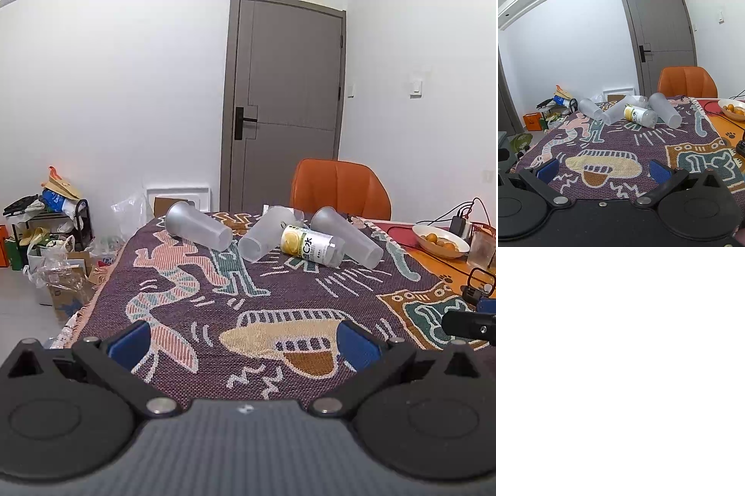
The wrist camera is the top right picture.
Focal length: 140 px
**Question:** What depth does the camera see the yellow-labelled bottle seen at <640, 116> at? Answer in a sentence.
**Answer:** The photo places the yellow-labelled bottle seen at <640, 116> at a depth of 0.479 metres.

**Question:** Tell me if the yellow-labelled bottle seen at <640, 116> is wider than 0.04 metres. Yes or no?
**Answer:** yes

